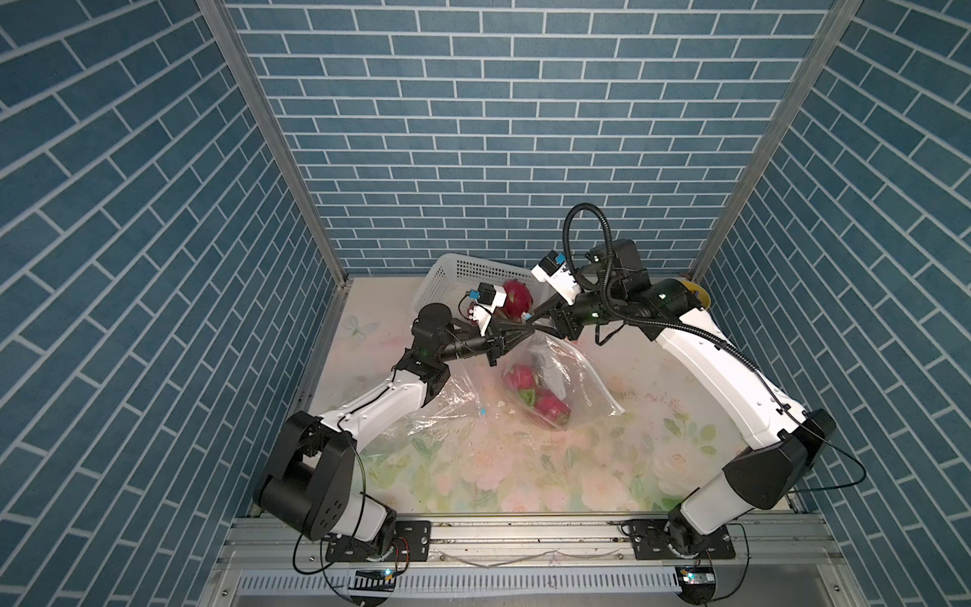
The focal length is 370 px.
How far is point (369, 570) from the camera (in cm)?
73.5
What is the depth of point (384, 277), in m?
1.274
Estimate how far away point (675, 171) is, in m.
0.975
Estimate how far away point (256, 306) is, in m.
0.845
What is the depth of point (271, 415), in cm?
90.8
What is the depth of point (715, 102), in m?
0.855
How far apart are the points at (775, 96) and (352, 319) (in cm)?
122.3
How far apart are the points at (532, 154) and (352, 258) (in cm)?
67.7
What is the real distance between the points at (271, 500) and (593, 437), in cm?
67.4
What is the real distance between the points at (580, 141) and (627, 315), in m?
0.567
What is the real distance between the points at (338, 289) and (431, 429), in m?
0.642
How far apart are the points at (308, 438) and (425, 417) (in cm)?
40.7
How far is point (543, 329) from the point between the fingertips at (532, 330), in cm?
6.0
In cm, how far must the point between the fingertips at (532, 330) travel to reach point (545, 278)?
13.6
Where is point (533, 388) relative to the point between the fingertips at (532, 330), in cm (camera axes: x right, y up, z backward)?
1.0, -13.6, -9.8
